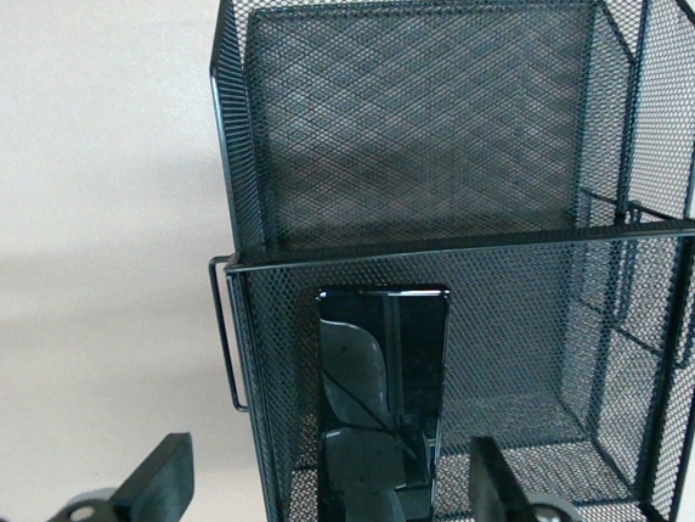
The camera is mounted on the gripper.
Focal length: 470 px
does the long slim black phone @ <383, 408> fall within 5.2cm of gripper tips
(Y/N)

N

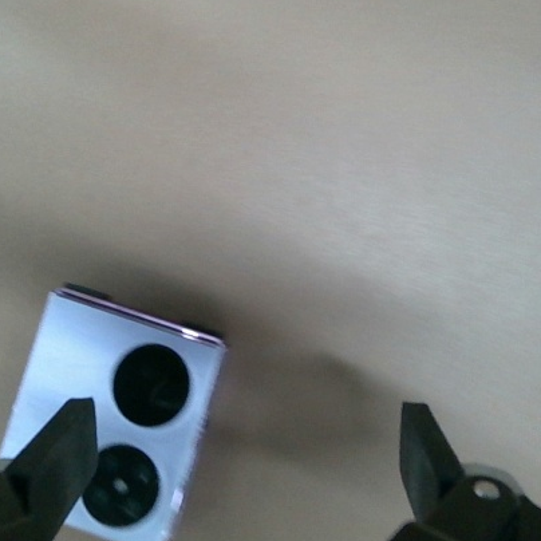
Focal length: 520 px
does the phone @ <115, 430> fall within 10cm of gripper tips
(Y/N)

Y

